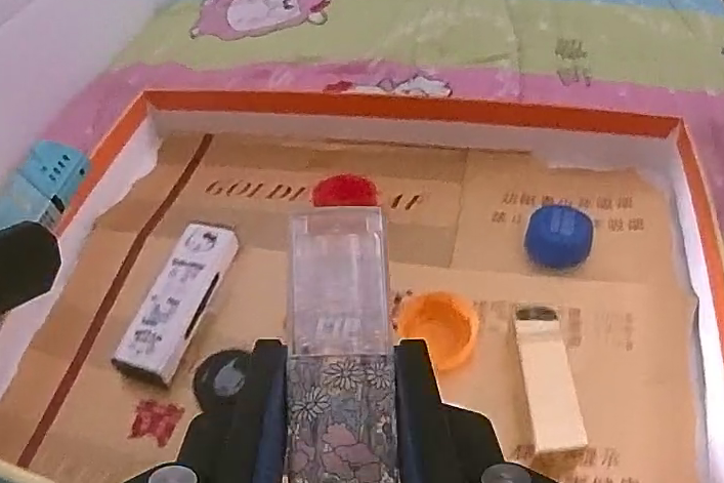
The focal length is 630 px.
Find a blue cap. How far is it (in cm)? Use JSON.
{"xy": [558, 230], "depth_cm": 25.9}
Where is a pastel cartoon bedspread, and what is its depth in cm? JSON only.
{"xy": [592, 12], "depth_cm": 44.6}
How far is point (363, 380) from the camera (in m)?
0.107
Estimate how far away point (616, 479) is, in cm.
18.9
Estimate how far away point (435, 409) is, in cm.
9.6
